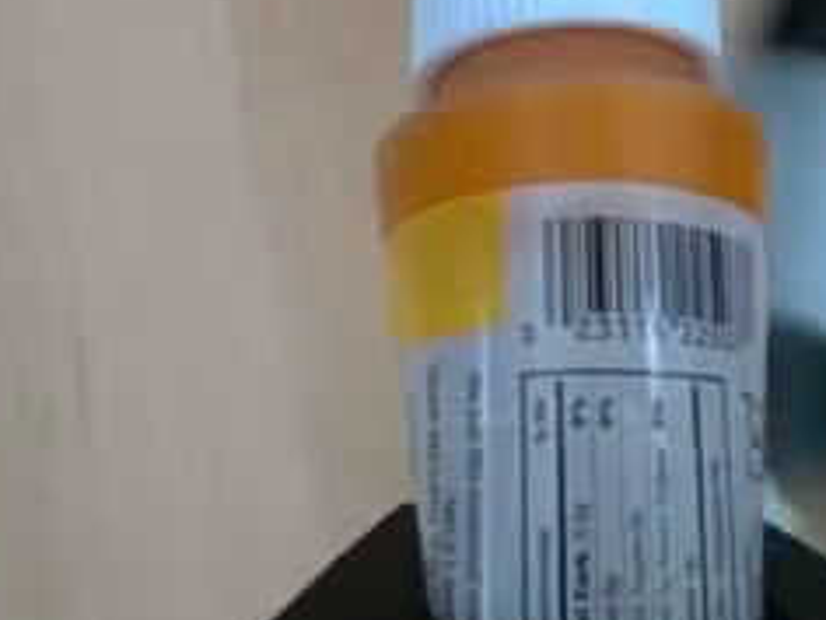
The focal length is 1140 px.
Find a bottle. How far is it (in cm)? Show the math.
Position in the image: (575, 159)
Opposite edges: (404, 350), (761, 350)
Apparent size = 761 - 404 = 357 px
Real size ≈ 2.6 cm
Depth = focal length × real size / apparent size = 1140 × 2.6 / 357 = 8.3 cm
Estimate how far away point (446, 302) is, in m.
0.08
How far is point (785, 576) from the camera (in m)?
0.09
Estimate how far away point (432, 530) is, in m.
0.08
